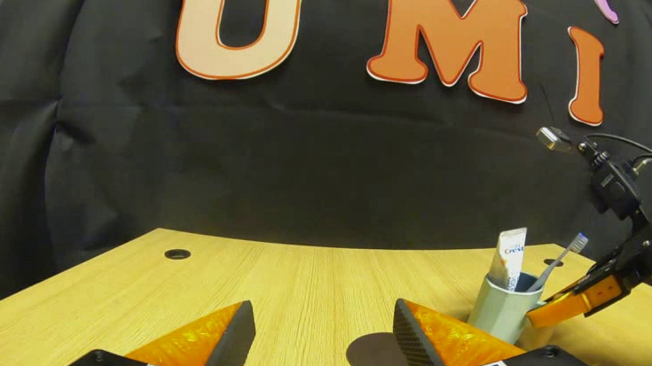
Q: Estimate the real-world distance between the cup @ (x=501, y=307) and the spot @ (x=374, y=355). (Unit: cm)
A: Approx. 16.9 cm.
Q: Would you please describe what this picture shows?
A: A light wooden table stands before a black backdrop with orange letters, with a cup holding a toothbrush and a toothpaste tube on the right beside a robotic arm, and orange and black gripper fingers in the foreground.
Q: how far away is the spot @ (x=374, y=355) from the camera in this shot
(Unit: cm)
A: Approx. 29.3 cm.
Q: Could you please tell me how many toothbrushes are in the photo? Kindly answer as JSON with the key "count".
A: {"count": 1}
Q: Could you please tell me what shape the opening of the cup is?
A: The opening of the cup is round.
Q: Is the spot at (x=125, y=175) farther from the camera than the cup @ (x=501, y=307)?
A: Yes.
